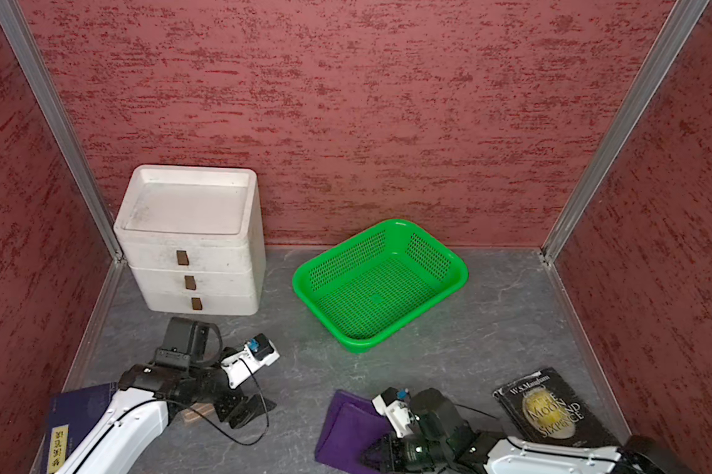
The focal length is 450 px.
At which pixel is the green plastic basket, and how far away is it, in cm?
(360, 288), 114.1 cm
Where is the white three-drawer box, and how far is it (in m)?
(193, 238), 0.903 m
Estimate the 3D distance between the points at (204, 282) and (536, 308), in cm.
80.1
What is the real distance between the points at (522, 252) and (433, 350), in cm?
42.4
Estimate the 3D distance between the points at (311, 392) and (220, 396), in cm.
29.1
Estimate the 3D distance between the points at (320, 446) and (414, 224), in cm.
60.0
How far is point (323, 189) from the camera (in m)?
1.120
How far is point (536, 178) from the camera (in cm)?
110.3
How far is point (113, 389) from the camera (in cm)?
96.3
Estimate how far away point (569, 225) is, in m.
1.180
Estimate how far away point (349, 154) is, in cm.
104.0
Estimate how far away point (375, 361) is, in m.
1.017
